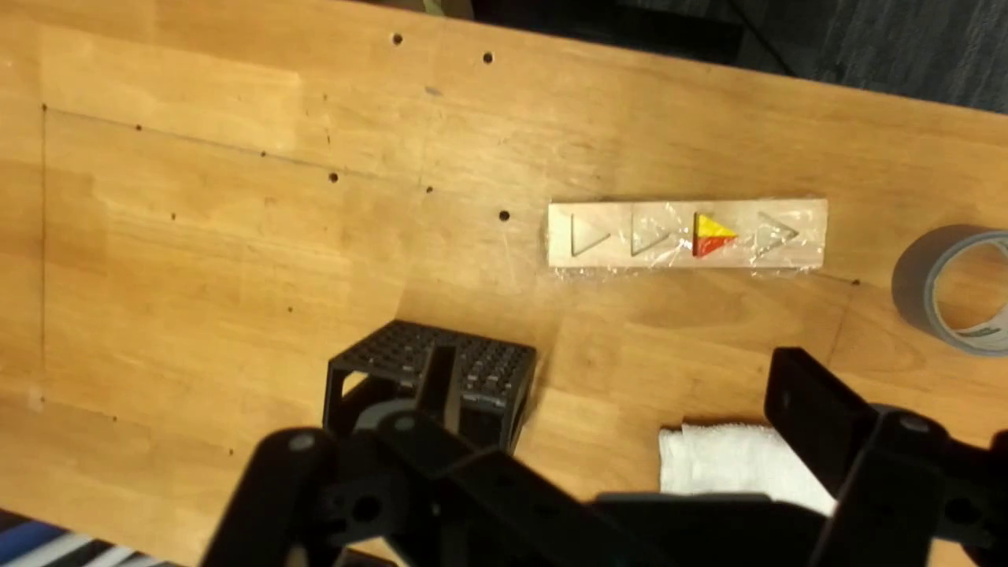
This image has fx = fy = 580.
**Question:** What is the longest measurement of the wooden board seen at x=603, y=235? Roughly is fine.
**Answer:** 22 centimeters.

